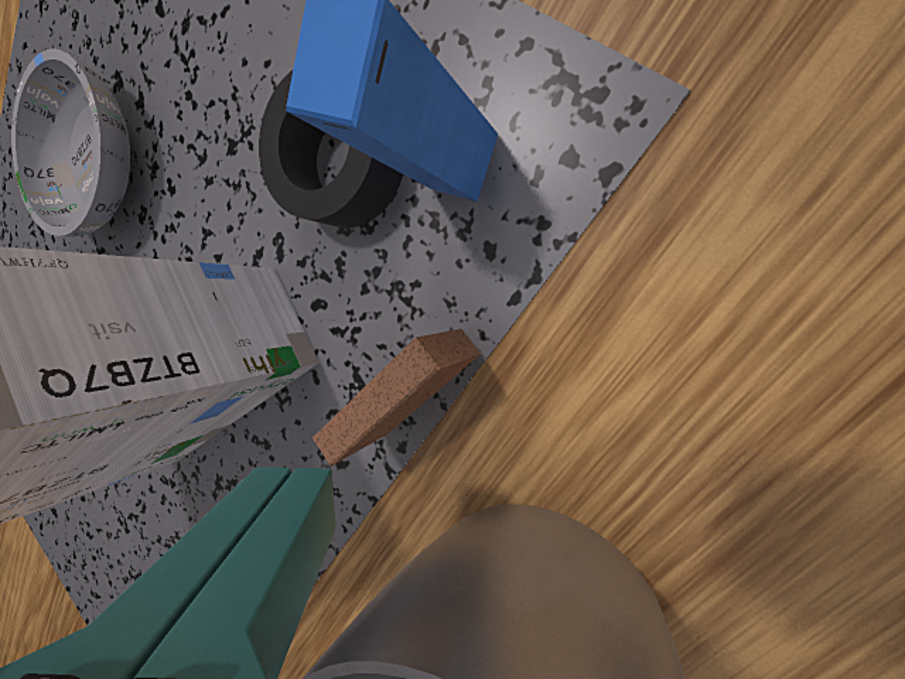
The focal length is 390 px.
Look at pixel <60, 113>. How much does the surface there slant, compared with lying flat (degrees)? 40 degrees.
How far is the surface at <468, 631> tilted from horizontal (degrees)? 89 degrees.
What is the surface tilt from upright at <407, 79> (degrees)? 0 degrees.
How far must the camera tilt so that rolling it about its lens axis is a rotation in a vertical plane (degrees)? 65 degrees.
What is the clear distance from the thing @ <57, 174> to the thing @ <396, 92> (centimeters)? 15.9 centimetres.
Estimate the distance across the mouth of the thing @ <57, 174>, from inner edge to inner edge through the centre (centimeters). 7.8 centimetres.
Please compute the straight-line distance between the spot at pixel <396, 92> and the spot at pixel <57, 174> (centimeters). 25.8 centimetres.
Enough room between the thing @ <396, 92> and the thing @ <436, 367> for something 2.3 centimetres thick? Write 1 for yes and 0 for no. 1
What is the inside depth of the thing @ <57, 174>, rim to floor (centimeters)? 1.8 centimetres.
